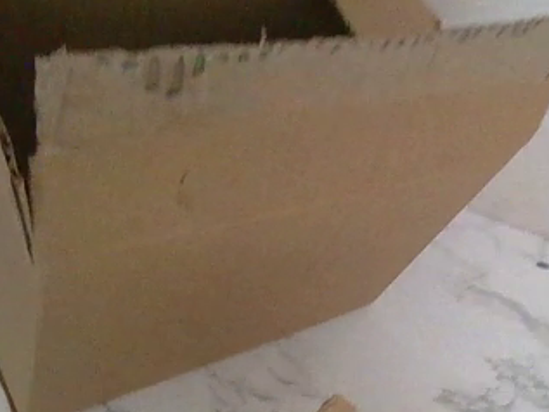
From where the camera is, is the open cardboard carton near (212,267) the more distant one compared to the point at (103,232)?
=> yes
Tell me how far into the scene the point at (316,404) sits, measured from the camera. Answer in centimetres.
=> 38.6 centimetres
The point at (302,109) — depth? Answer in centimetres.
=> 21.1 centimetres
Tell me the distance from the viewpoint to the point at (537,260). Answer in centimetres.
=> 52.2 centimetres
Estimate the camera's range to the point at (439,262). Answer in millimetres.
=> 486 millimetres
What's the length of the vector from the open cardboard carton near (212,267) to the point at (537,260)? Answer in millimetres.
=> 348 millimetres
